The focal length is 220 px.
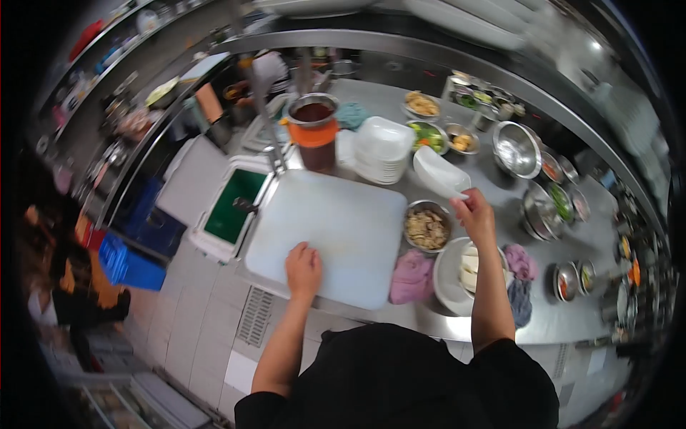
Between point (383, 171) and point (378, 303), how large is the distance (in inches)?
15.00

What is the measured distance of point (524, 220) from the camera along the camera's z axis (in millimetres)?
598

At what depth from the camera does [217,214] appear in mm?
1011

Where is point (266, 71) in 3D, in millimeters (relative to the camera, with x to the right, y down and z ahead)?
(-694, -1184, 1394)

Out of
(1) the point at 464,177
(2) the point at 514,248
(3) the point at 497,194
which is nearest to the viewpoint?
(1) the point at 464,177

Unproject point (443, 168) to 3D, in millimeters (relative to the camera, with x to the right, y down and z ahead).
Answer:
(213, -111, 468)

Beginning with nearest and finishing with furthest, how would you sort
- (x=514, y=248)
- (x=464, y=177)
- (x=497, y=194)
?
(x=464, y=177)
(x=514, y=248)
(x=497, y=194)

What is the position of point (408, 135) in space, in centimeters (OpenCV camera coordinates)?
(15.8, -22.7, 56.8)

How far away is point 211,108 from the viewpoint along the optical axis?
1.409 m

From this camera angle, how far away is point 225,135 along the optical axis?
6.751ft

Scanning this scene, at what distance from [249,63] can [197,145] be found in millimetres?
633

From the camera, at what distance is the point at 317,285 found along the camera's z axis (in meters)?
0.505

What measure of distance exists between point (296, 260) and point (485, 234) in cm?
41.5

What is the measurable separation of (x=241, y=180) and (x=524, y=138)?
1.362m

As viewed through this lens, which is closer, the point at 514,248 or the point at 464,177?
the point at 464,177

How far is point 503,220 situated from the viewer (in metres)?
0.653

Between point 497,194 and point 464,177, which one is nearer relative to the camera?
point 464,177

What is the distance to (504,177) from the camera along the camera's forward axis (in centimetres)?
72.7

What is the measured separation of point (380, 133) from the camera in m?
0.586

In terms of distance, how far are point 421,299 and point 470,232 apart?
0.257 meters

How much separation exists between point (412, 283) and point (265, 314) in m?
1.182

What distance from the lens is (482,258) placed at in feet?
1.199
